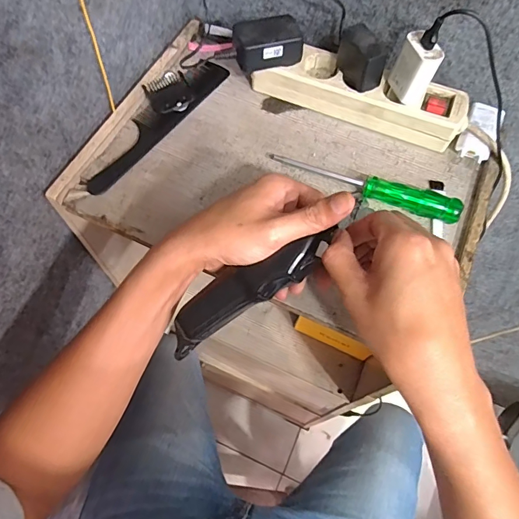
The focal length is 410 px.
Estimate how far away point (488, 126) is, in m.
0.42
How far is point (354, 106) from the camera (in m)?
0.43
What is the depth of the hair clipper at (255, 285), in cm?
34.5
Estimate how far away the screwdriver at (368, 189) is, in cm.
40.9
